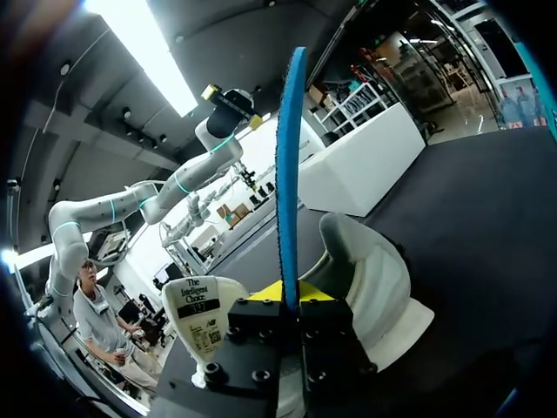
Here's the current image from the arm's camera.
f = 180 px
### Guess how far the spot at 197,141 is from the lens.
4174 mm

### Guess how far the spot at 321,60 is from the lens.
3068 mm

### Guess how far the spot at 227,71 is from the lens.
2713 mm

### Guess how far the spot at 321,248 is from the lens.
366 mm

